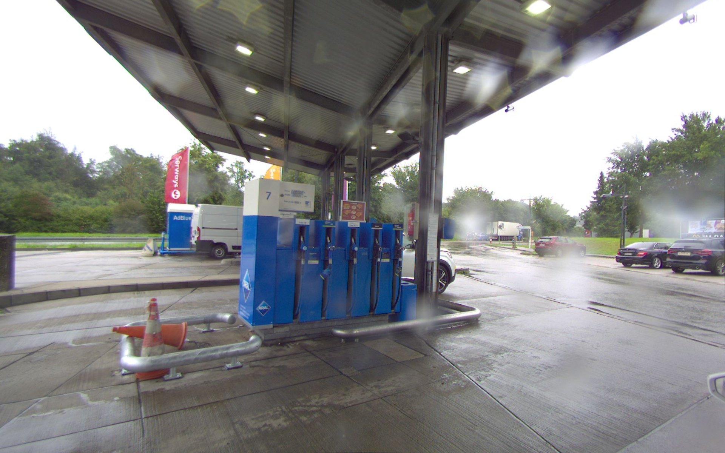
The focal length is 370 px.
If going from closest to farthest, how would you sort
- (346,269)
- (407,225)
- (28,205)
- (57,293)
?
(346,269)
(407,225)
(57,293)
(28,205)

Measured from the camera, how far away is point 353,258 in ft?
17.6

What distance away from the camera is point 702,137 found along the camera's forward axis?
4190 cm

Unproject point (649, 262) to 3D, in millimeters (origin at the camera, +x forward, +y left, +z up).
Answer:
(19778, -15137, -1697)

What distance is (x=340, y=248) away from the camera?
525 cm

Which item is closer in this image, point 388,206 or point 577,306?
point 577,306

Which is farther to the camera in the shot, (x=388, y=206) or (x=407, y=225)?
(x=388, y=206)

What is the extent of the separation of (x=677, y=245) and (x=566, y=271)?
693 centimetres

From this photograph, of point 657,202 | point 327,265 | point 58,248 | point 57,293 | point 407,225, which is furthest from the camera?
point 657,202

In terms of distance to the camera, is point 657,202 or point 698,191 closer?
point 698,191

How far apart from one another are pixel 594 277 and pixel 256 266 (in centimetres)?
1173

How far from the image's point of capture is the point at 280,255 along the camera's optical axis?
4.76m

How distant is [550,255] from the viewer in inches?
1088

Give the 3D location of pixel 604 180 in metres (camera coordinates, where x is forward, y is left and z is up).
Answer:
(50.19, -32.27, 6.32)

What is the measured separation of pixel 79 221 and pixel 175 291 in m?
37.5

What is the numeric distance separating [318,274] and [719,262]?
20.0 meters

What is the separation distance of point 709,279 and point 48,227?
4790cm

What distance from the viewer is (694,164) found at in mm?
44000

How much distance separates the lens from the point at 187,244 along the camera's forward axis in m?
19.0

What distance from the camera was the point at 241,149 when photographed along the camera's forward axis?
2141 cm

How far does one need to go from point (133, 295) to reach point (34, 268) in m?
6.74

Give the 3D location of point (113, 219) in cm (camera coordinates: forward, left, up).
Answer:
(3788, 2564, 92)

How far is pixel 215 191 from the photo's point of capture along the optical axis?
41919 millimetres
